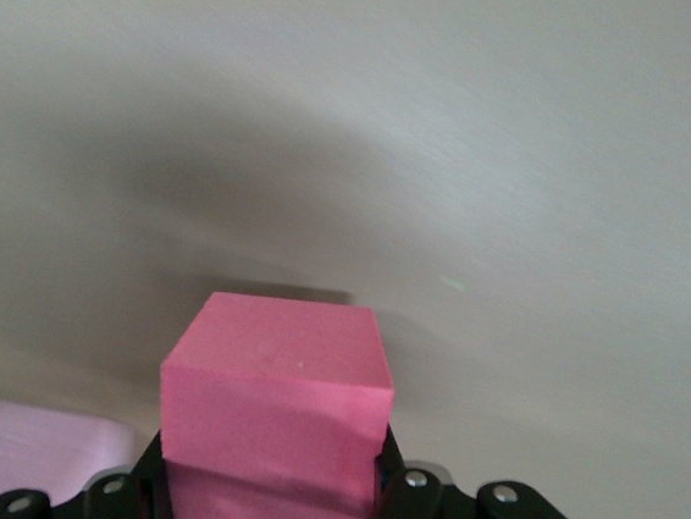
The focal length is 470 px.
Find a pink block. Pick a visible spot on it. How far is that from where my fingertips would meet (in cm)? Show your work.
Where the fingertips would meet: pixel (276, 431), depth ≈ 16.4 cm
Pink block: pixel (276, 385), depth ≈ 12.0 cm
Ahead = object depth − fingertip depth = 12.0 − 16.4 = -4.4 cm
Right of the fingertips ≈ 0.3 cm
Down from the fingertips ≈ -2.8 cm
Total distance = √(ahead² + right² + down²) = √((-4.4)² + 0.3² + (-2.8)²) = 5.2 cm
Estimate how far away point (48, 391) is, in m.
0.207
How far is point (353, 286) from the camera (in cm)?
19.2
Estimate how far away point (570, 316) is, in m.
0.192
